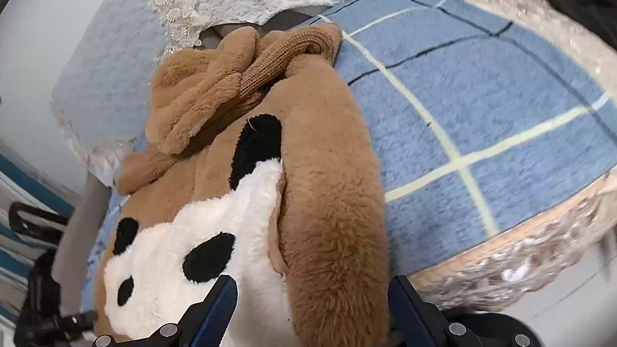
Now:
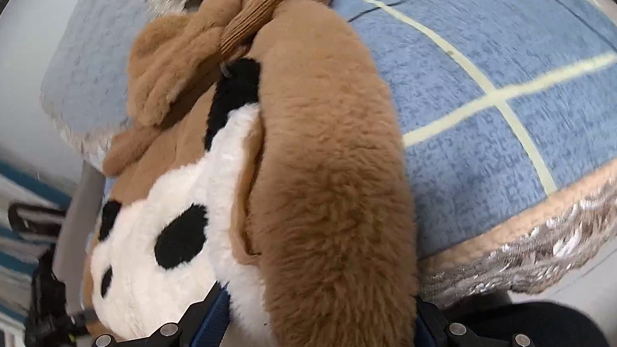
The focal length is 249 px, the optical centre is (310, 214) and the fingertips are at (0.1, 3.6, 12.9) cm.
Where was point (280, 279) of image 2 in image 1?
[302, 287]
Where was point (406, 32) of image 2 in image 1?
[398, 100]
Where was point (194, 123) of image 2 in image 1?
[216, 160]
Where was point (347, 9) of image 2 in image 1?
[351, 65]
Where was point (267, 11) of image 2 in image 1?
[282, 63]
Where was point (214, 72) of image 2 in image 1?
[230, 113]
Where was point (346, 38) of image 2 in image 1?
[351, 114]
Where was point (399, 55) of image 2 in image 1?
[390, 124]
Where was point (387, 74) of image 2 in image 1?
[378, 140]
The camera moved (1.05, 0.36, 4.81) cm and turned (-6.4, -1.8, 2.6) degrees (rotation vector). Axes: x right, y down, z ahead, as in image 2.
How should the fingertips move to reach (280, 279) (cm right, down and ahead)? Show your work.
Match in image 1: (302, 287)
Lens distortion: small
With the camera's turn undone = (302, 287) rotated by (6.4, 1.8, -2.6) degrees = (313, 258)
Parallax in x = 313 - 280 = 33 px
Pixels from centre = 313 - 310 = 3 px
Depth = (focal length · move right - pixels from centre · move ahead) / parallax = (249 · 1.05 - 3 · 4.81) / 33 = (261.45 - 14.43) / 33 = 247.02 / 33 = 7.5 cm
Right of the camera = (x - centre x) · depth / focal length = (280 - 310) · 7.5 / 249 = -0.9 cm
Down from the camera = (y - centre y) · depth / focal length = (279 - 214) · 7.5 / 249 = 2.0 cm
From the fingertips = (right, down, depth) - fingertips = (-0.9, 2.0, 7.5) - (0.1, 3.6, 12.9) = (-1.0, -1.6, -5.4) cm
Between the fingers? no
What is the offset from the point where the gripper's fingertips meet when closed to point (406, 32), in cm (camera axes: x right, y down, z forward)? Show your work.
Match in image 1: (398, 100)
Lens distortion: too large to triangulate
Depth ≈ 13.0 cm
Right of the camera ≈ 6.8 cm
Down from the camera ≈ -12.8 cm
From the fingertips = (right, down, depth) - fingertips = (6.8, -12.8, 13.0) - (0.1, 3.6, 12.9) = (6.7, -16.4, 0.1) cm
Between the fingers? no
